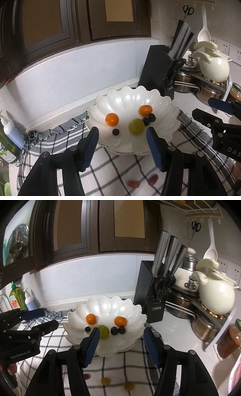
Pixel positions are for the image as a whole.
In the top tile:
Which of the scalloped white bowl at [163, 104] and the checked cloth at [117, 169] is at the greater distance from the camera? scalloped white bowl
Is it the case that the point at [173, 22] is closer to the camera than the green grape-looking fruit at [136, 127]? no
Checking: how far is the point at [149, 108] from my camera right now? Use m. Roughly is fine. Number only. 0.33
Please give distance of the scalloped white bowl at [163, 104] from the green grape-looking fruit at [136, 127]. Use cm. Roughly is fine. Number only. 14
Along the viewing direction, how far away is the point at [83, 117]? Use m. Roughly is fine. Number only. 0.37
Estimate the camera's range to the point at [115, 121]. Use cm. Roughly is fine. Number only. 32
